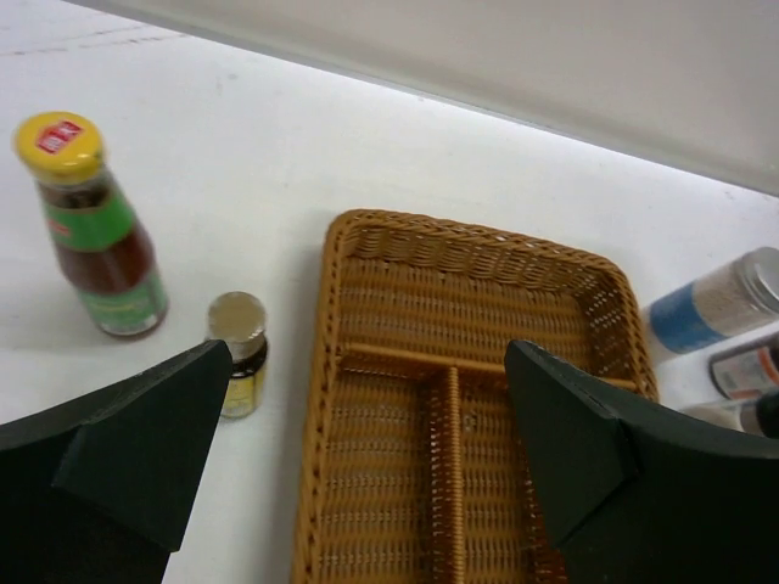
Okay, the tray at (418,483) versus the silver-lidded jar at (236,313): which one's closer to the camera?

silver-lidded jar

